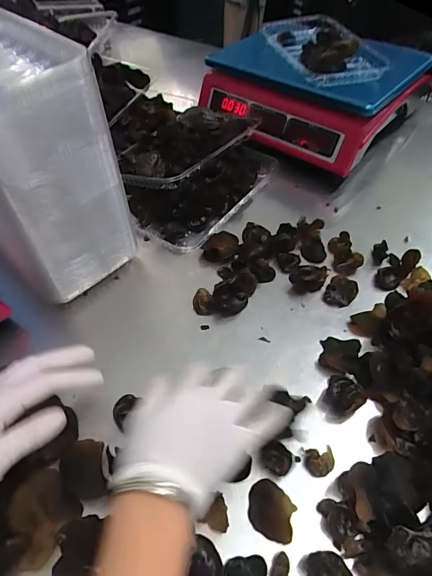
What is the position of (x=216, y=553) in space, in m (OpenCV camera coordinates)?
(0.000, 0.202, 0.290)

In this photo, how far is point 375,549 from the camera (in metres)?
0.282

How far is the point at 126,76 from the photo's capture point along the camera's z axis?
67.0cm

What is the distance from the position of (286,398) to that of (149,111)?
48.1cm

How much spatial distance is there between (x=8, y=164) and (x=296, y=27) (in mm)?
587

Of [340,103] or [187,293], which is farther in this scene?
[340,103]

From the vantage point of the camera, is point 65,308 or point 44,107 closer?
point 44,107

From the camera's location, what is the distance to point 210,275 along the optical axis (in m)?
0.469

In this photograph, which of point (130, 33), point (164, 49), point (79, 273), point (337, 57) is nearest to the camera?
point (79, 273)

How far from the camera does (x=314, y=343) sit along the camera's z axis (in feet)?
1.355

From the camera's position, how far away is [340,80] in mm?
546

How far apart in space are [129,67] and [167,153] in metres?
0.289

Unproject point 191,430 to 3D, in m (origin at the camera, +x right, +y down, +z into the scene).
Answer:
(-0.018, 0.108, 0.289)

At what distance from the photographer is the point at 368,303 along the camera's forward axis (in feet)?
1.479

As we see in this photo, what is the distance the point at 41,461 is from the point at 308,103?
56.0cm

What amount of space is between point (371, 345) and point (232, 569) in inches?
9.97

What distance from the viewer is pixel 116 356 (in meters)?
0.416

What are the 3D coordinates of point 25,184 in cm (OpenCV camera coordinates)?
(-16.3, -8.9, 32.5)

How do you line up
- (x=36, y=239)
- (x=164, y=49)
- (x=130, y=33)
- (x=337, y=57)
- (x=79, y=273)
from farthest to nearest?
(x=130, y=33) > (x=164, y=49) > (x=337, y=57) > (x=79, y=273) > (x=36, y=239)

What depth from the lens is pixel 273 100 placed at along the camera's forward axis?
593 mm

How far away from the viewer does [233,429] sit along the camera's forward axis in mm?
303

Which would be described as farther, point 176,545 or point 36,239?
point 36,239

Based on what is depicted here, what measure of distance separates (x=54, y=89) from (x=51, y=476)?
31.3cm
